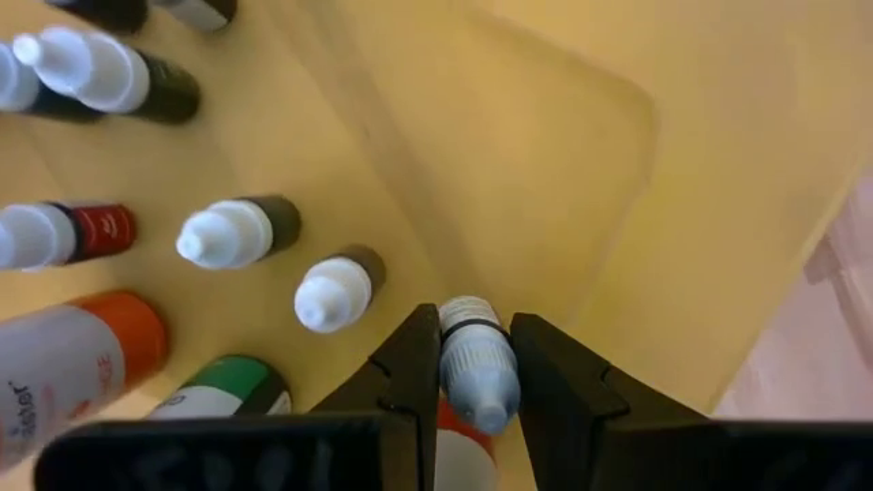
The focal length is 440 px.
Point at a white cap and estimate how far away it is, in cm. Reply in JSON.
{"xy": [225, 236], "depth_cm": 10.4}
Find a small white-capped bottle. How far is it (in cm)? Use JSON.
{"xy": [478, 359], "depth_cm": 8.8}
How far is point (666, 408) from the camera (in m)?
0.06
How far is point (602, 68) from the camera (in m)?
0.14
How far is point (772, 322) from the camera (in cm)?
14.7
